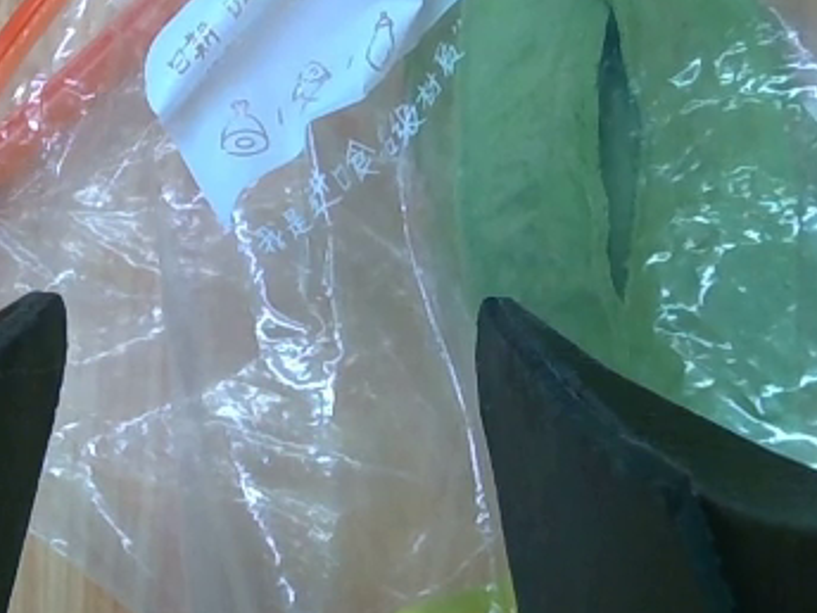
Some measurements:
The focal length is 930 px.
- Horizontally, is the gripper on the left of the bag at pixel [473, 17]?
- yes
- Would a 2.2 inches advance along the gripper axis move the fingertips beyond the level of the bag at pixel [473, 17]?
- no
